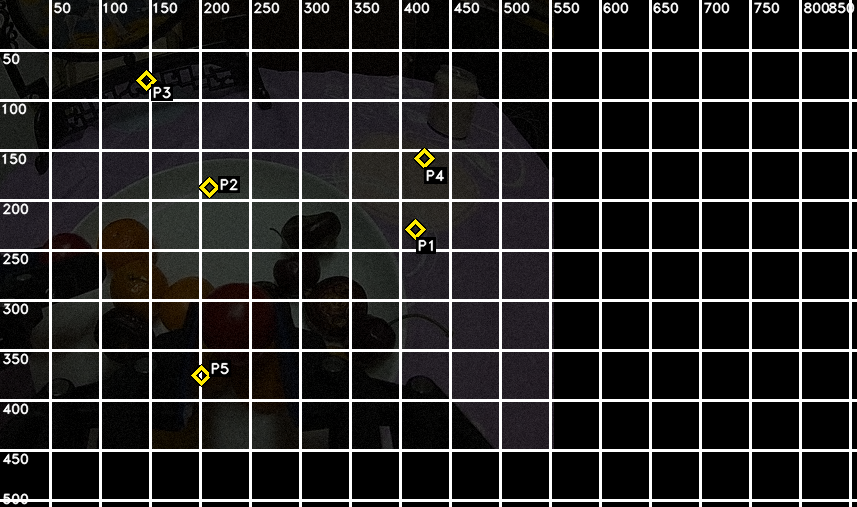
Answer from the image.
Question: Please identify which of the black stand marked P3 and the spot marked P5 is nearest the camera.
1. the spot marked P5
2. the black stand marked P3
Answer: 1.

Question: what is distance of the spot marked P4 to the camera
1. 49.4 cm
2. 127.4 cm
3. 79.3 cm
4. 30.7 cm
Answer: 4.

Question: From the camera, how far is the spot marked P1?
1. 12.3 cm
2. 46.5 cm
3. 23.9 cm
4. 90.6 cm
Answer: 3.

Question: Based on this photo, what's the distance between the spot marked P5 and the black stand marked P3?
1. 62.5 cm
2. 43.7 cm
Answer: 2.

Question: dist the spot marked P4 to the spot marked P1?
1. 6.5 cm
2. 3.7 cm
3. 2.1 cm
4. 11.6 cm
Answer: 4.

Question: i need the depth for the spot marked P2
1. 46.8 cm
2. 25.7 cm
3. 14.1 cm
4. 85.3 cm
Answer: 2.

